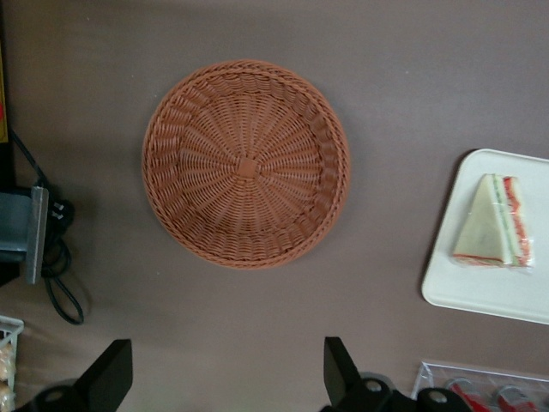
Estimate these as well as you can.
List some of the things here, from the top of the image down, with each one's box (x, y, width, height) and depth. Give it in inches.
1. brown wicker basket: [142, 60, 208, 209]; 19.9 in
2. white rectangular tray: [422, 149, 127, 175]; 21.9 in
3. wrapped sandwich: [453, 174, 81, 93]; 19.4 in

